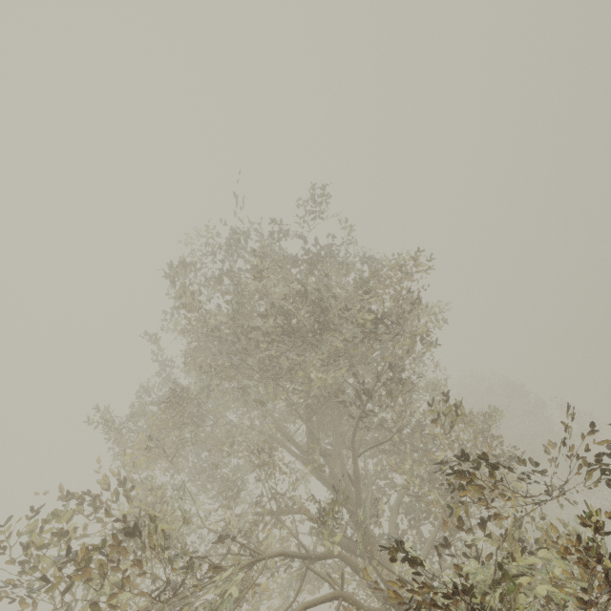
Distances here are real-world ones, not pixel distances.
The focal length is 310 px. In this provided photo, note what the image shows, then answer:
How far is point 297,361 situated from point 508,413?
29706 mm

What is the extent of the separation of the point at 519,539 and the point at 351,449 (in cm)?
322

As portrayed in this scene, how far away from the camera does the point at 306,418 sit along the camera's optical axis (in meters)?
8.15

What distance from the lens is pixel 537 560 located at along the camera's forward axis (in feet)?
11.2

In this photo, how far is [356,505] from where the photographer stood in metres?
6.76

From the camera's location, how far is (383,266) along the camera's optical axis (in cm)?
866

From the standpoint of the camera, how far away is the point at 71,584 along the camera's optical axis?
3219 millimetres

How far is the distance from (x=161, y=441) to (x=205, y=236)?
203 inches

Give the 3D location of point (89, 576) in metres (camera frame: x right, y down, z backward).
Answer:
(-2.29, 2.86, -3.23)

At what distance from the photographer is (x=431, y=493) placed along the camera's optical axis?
7.38 meters

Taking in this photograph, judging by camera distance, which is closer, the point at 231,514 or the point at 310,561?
the point at 310,561

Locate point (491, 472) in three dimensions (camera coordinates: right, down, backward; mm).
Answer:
(2368, 2125, -3896)

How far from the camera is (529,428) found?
2666cm

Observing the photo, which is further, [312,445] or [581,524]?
[312,445]

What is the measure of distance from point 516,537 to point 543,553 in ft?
2.18

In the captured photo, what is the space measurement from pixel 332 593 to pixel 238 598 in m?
2.05

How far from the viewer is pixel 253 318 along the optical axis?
8312 mm

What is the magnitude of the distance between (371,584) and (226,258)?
8663 mm

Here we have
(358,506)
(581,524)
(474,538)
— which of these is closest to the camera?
(581,524)

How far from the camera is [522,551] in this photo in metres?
4.37

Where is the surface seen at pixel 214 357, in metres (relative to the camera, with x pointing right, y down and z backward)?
(-2.69, 1.54, -9.02)

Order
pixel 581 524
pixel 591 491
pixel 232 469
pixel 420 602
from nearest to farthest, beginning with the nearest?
pixel 581 524 < pixel 420 602 < pixel 232 469 < pixel 591 491

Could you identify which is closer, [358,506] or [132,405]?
[358,506]
